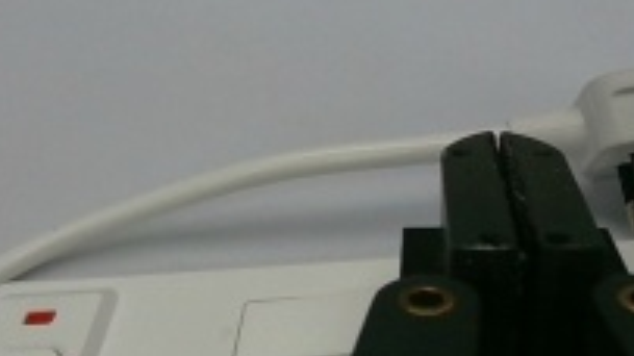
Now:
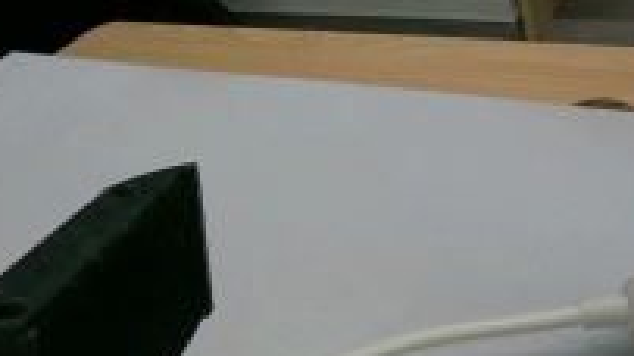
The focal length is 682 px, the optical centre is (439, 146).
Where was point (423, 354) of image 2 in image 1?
[282, 195]
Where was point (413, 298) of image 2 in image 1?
[280, 119]
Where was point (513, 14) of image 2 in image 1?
out of view
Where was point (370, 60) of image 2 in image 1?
out of view
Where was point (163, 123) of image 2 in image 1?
out of view
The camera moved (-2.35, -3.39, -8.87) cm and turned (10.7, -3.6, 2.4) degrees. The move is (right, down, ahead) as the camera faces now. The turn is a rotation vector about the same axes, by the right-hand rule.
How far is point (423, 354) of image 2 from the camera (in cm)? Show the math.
In image 1: (282, 195)
Lens distortion: small
With the camera's turn undone = (282, 195) rotated by (-10.7, 3.6, -2.4) degrees = (327, 331)
Parallax in x = 327 - 423 = -96 px
Pixels from centre = 327 - 439 = -112 px
Depth = (focal length · move right - pixels from centre · move ahead) / parallax = (682 · (-2.35) - (-112) · (-8.87)) / (-96) = (-1602.7 - 993.44) / (-96) = -2596.14 / (-96) = 27.0 cm
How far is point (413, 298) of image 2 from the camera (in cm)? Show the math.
In image 1: (280, 119)
Lens distortion: small
With the camera's turn undone = (280, 119) rotated by (-10.7, 3.6, -2.4) degrees = (325, 252)
Parallax in x = 325 - 413 = -88 px
Pixels from centre = 325 - 439 = -114 px
Depth = (focal length · move right - pixels from centre · move ahead) / parallax = (682 · (-2.35) - (-114) · (-8.87)) / (-88) = (-1602.7 - 1011.18) / (-88) = -2613.88 / (-88) = 29.7 cm
